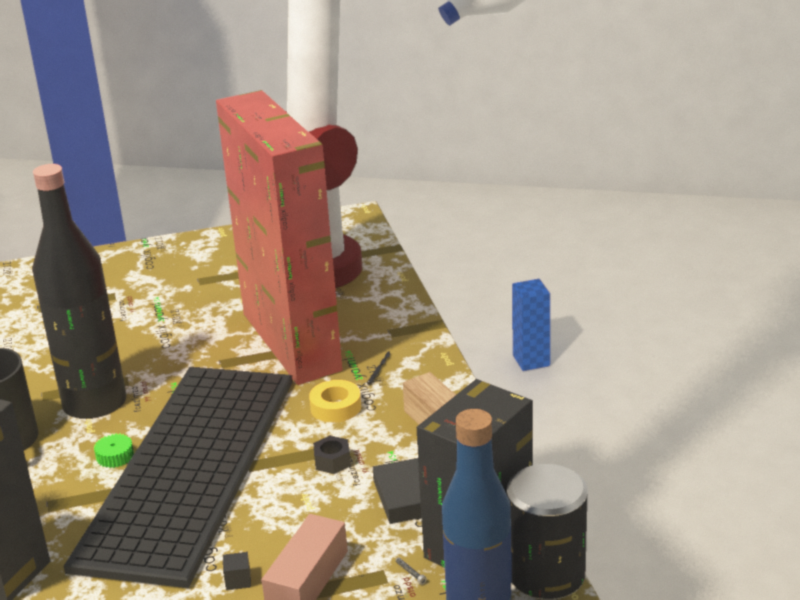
How far away from the viewer does the bolt at (410, 570) sit? Answer in feet.

The camera sees the bolt at (410, 570) at a depth of 4.2 feet.

distance from camera to the bottle at (75, 307)? Answer in feet.

The camera is separated from the bottle at (75, 307) by 4.9 feet.

Estimate the camera's range to the cube at (236, 571). Answer in feet.

The cube at (236, 571) has a depth from the camera of 4.2 feet.

Tell me the distance between the bolt at (410, 570) and the gear at (113, 451). Answer in feet.

distance from the bolt at (410, 570) to the gear at (113, 451) is roughly 1.3 feet

Compute the depth of pixel (26, 500) in camera coordinates. Answer in feet.

The distance between the lens and pixel (26, 500) is 4.2 feet.

which is deeper pixel (759, 46) or pixel (417, 381)

Between pixel (759, 46) and pixel (417, 381), the one lying at greater depth is pixel (759, 46).

Tell which is farther away: pixel (127, 567) or pixel (334, 209).

Depth comparison of pixel (127, 567) and pixel (334, 209): the farther is pixel (334, 209).

Say the depth of the gear at (113, 451). Answer in feet.

The range from the camera to the gear at (113, 451) is 4.8 feet.

